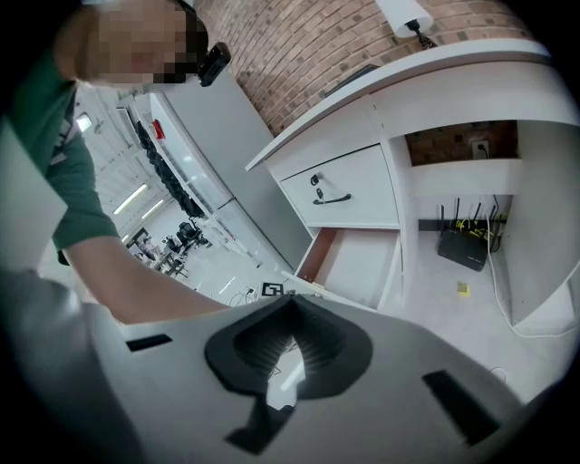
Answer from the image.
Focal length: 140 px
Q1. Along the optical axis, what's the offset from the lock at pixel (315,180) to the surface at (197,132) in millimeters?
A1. 241 mm

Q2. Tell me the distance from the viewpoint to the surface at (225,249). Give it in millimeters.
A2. 2590 mm

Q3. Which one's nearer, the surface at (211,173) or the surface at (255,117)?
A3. The surface at (211,173)

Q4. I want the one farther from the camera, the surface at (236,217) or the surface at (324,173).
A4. The surface at (236,217)

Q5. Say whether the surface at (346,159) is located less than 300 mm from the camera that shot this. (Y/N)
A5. Y

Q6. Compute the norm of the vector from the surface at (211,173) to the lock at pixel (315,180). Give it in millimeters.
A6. 583 mm

